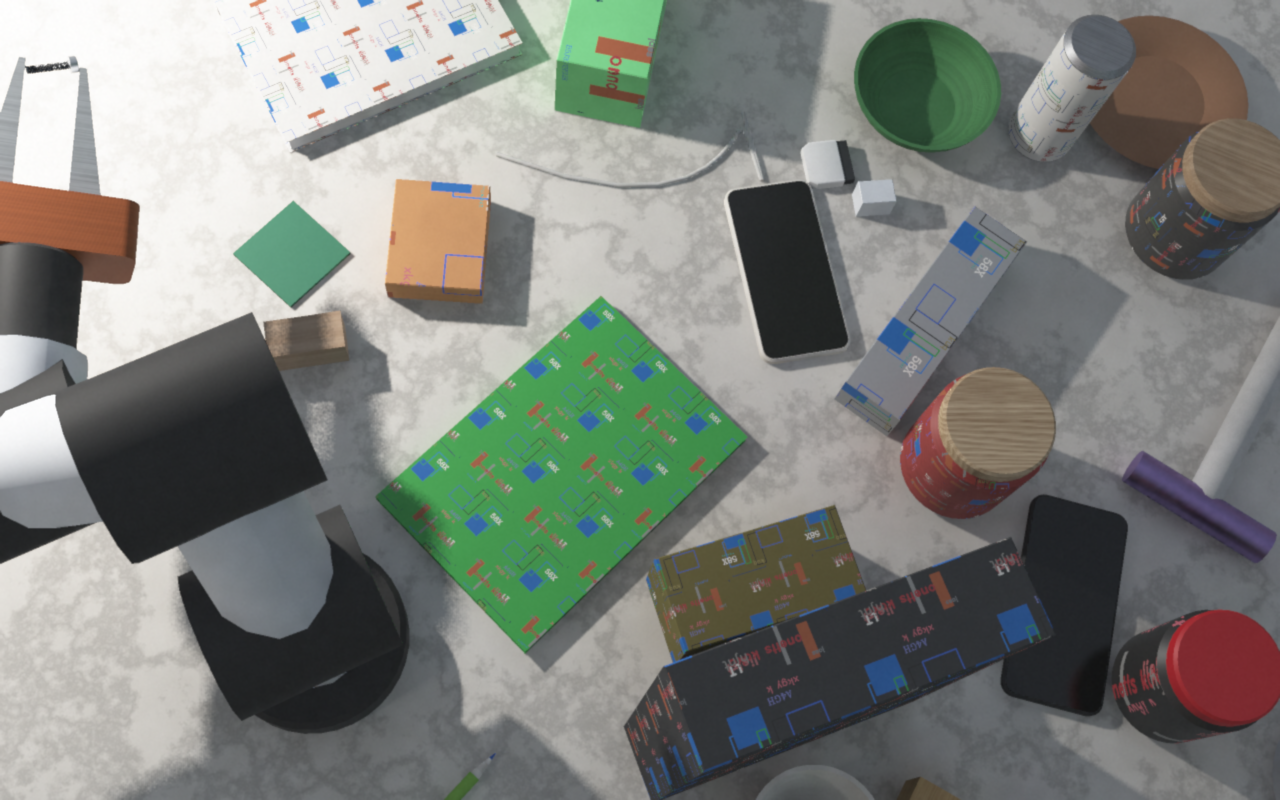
Q1. Seen from the camera, which is farther off, the block seen at x=874, y=197 or the jar seen at x=1197, y=676?
A1. block

Q2. Seen from the camera, which is farther off, the plate seen at x=1169, y=91 or the bolt seen at x=55, y=66?
A2. plate

Q3. Seen from the camera, which is farther off, the spot at x=232, y=703 or the spot at x=1155, y=740?
A3. spot at x=1155, y=740

Q4. Let me check the distance from the block seen at x=874, y=197 to the jar seen at x=1197, y=676. Answer in centimetres. Just the number.
A4. 41.7

Q5. please estimate depth for the spot at x=1158, y=486
Answer in centimetres. Just the number.
A5. 105.4

